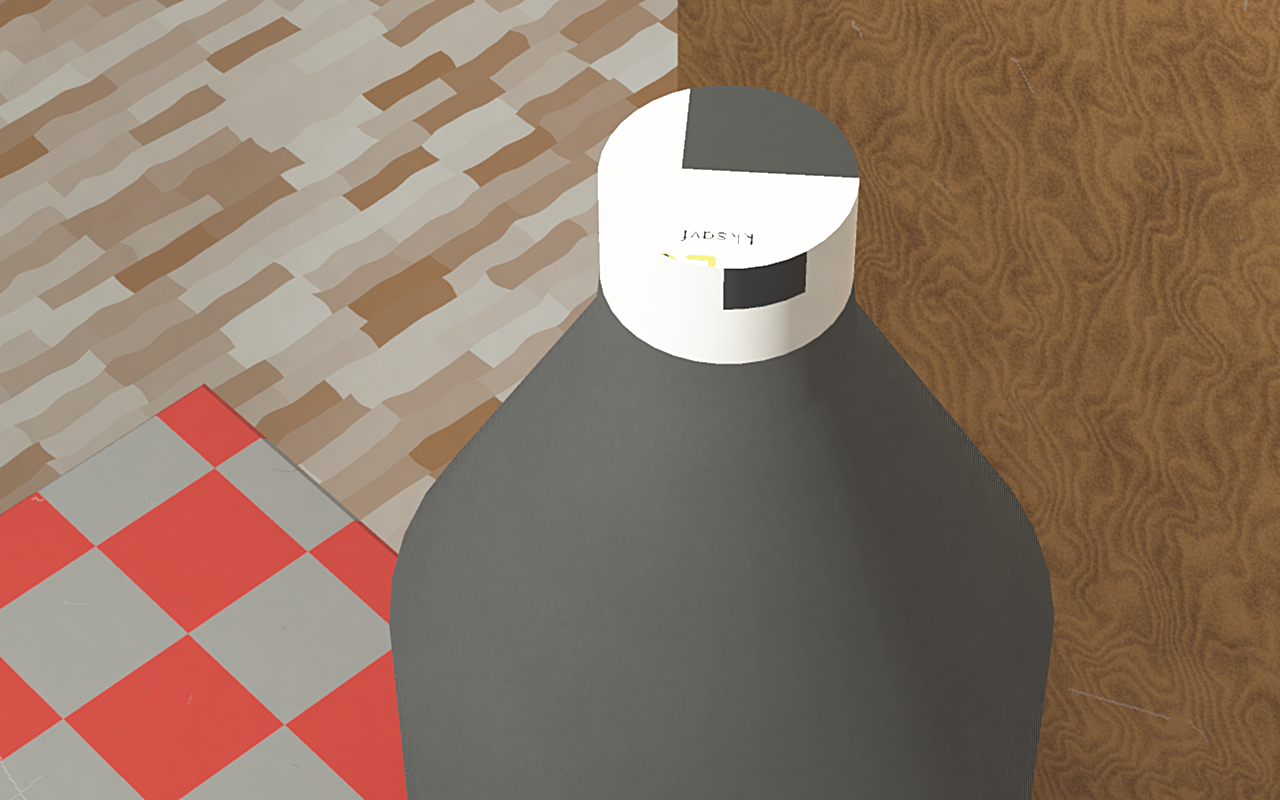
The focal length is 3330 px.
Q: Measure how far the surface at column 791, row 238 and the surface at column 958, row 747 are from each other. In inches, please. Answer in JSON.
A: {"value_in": 3.1}
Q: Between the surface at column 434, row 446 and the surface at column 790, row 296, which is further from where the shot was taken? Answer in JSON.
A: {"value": "surface at column 434, row 446"}
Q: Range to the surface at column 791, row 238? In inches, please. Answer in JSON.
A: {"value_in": 14.8}
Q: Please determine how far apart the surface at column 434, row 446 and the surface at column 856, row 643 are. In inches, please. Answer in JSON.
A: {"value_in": 61.1}
